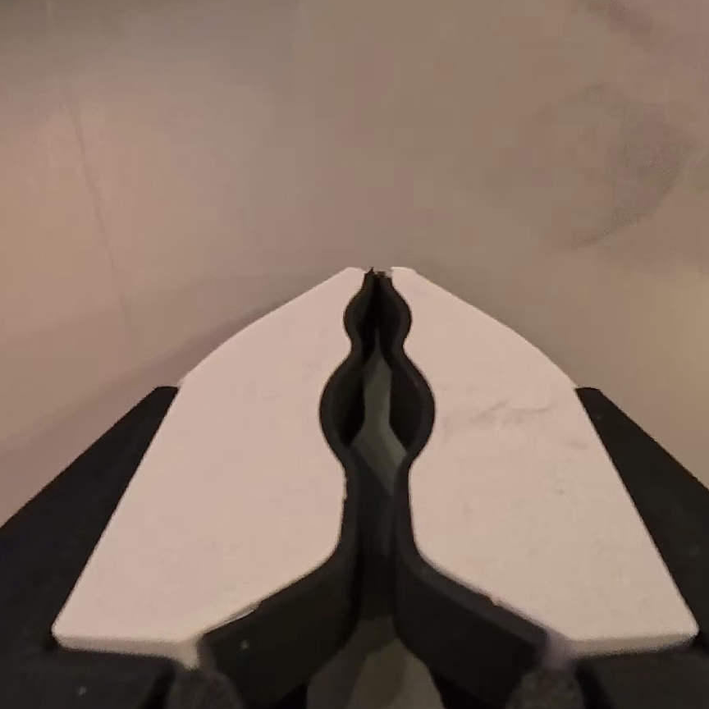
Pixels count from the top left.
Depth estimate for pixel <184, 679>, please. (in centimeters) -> 6.2 centimeters, roughly.
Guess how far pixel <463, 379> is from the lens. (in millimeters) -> I'd estimate 95 millimeters.
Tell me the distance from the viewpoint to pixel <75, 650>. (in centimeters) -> 6.5 centimeters from the camera.
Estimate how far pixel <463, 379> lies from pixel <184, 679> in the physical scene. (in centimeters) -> Just about 5.2 centimeters.
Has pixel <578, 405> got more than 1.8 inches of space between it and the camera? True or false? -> True
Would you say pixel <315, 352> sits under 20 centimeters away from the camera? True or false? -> True
